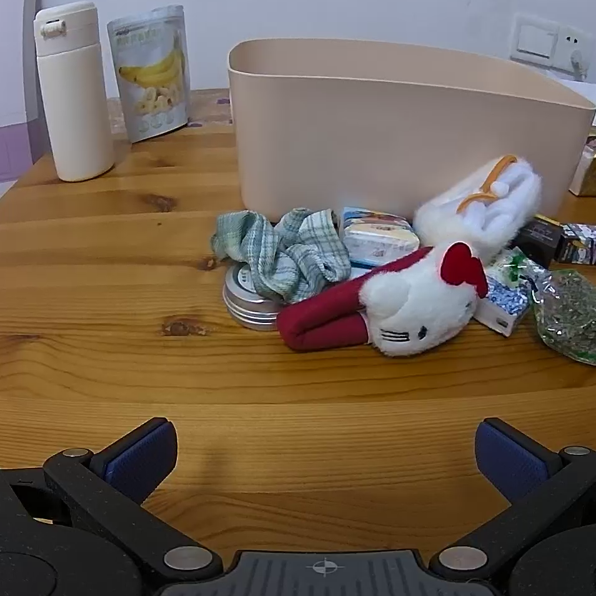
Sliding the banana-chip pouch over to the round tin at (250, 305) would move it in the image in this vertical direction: down.
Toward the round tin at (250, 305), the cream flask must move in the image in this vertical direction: down.
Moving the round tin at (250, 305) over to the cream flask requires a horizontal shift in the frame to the left.
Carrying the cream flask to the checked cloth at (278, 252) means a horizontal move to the right in the frame.
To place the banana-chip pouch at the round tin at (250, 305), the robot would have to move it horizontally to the right in the image.
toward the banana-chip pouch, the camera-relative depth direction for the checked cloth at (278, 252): farther
